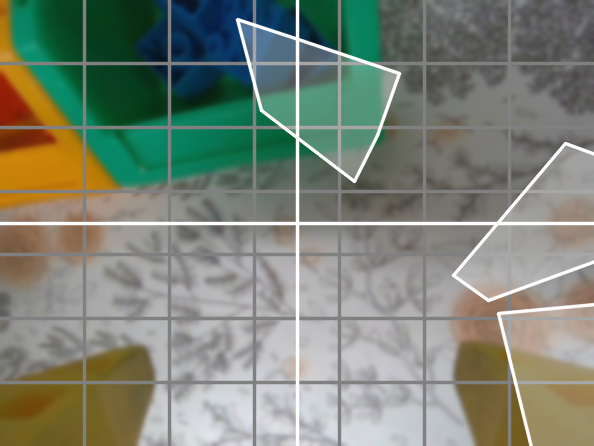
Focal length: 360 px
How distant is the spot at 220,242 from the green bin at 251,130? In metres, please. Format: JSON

{"result_m": 0.068}

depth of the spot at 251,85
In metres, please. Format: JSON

{"result_m": 0.144}

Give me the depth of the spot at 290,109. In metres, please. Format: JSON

{"result_m": 0.139}

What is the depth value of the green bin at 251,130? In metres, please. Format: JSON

{"result_m": 0.144}

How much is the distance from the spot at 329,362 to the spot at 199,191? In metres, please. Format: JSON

{"result_m": 0.109}

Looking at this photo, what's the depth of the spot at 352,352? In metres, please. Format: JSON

{"result_m": 0.172}

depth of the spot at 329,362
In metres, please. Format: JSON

{"result_m": 0.173}

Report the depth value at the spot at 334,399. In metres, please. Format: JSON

{"result_m": 0.172}

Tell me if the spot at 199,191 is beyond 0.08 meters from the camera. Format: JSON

{"result": true}

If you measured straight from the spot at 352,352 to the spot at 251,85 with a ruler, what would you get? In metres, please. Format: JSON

{"result_m": 0.127}

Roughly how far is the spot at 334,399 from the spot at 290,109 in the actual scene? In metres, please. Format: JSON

{"result_m": 0.133}

